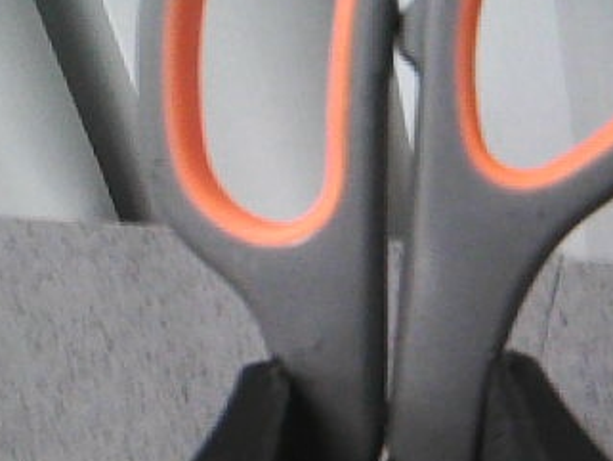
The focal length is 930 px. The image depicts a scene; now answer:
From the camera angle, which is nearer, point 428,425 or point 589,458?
point 589,458

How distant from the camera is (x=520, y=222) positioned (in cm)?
11.4

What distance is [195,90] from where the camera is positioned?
0.12 meters

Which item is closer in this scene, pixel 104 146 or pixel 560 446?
pixel 560 446

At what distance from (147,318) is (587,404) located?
18.0cm

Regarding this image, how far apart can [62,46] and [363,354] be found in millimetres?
358

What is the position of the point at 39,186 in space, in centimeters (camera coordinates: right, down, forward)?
(-12.7, -2.2, 46.3)

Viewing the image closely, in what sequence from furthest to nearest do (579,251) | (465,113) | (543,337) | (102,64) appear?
(102,64) → (579,251) → (543,337) → (465,113)

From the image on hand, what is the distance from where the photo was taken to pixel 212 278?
0.41 meters

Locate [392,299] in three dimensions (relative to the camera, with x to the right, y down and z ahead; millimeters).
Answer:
(12, 10, 135)

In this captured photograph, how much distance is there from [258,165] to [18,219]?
13.6 cm

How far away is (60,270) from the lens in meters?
0.43

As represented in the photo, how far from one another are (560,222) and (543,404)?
1.04 inches

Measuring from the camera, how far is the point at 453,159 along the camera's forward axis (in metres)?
0.12

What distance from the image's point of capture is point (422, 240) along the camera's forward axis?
117mm

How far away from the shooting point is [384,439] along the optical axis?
0.12m

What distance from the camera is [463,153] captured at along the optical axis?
11.5 centimetres

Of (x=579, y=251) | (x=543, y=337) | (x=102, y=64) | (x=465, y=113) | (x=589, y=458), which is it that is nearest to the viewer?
(x=589, y=458)

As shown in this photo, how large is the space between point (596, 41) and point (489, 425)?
0.805 feet

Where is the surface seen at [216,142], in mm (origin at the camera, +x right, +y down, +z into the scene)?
(-39, -39, 416)

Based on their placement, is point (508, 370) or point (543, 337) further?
point (543, 337)

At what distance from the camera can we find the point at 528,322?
13.75 inches

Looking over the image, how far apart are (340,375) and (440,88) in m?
0.04
